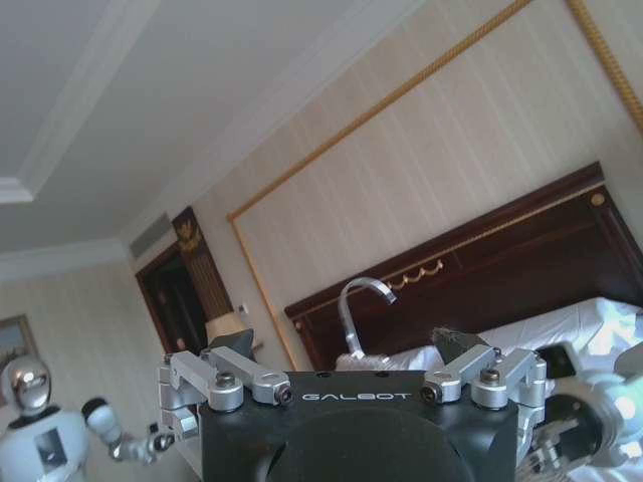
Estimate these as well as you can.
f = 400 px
From the camera's point of view, is point [282, 16] or point [118, 277] farther away?

point [118, 277]

Depth-wise, which is further back, point [71, 228] or point [56, 170]?

point [71, 228]

how far away is point [411, 66] from point [118, 277]
A rough figure will do.

11ft

What's nearer the camera in this picture, point [237, 210] or point [411, 66]?

point [411, 66]

